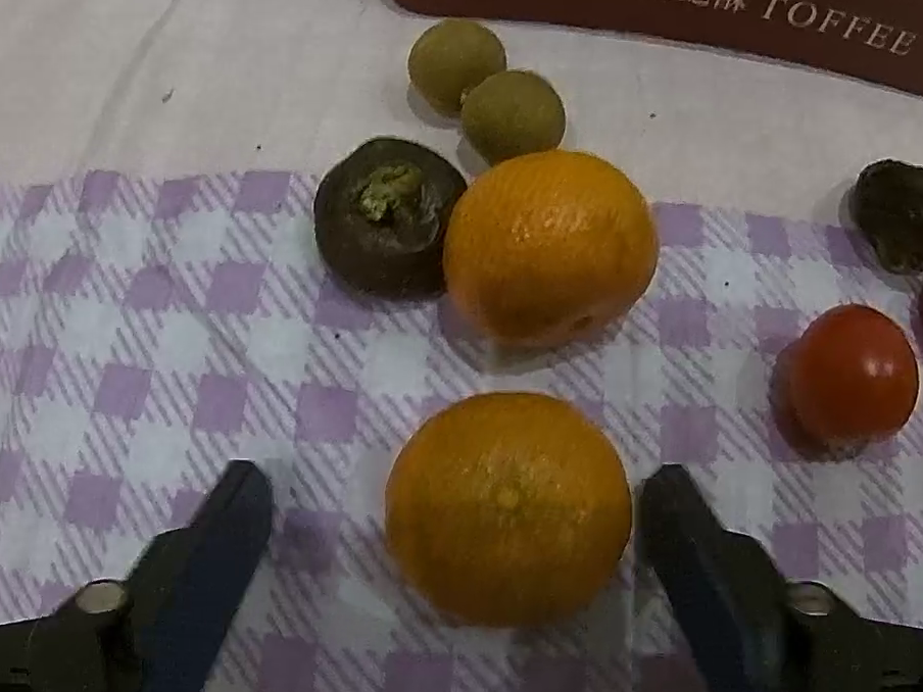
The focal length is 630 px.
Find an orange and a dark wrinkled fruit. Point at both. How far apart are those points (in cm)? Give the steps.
Orange: pixel (504, 499), depth ≈ 9.0 cm
Dark wrinkled fruit: pixel (913, 214), depth ≈ 12.6 cm
Difference in the image plane ≈ 11.9 cm
Depth difference = 12.6 - 9.0 = 3.6 cm
Straight-line distance = √(difference in the image plane² + depth difference²) = √(11.9² + 3.6²) = 12.4 cm
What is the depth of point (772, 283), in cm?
14.1
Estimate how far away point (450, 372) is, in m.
0.132
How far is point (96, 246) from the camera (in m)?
0.143
